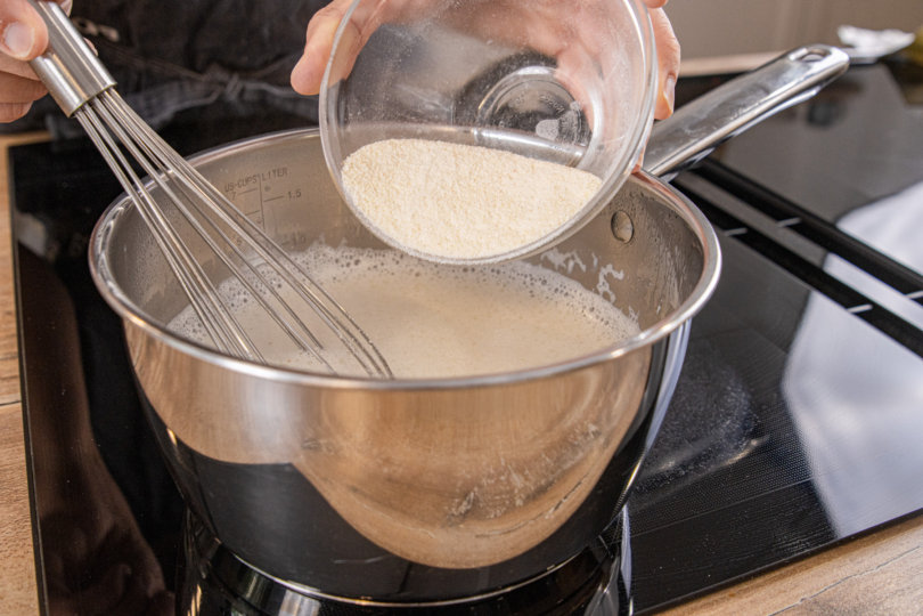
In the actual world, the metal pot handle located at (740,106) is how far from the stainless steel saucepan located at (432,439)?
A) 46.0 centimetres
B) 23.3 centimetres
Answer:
B)
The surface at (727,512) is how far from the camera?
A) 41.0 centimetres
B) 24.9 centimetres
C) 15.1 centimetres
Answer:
A)
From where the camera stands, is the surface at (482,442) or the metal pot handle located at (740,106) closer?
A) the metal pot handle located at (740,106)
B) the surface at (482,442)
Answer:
B)
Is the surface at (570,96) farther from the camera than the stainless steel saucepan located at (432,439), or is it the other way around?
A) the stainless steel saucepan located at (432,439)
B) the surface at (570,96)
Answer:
B)
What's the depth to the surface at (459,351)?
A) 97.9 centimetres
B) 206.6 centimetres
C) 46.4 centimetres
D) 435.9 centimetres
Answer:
C)
